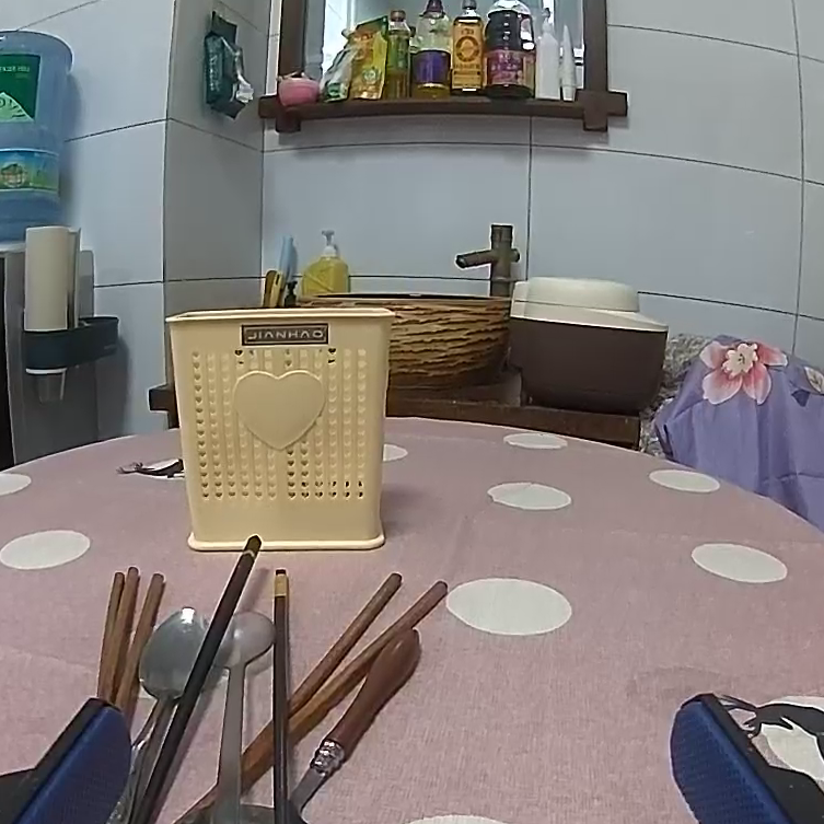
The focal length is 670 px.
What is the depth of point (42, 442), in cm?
103.4
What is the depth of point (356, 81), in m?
1.171
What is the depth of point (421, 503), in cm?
53.8
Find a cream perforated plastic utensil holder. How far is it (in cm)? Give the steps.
Pixel: (278, 389)
Opposite edges: (181, 427), (382, 427)
Span in the image = 382 - 181 = 201 px
Actual span ≈ 12.8 cm
Distance = focal length · actual span / span in the image = 670 · 12.8 / 201 = 42.7 cm
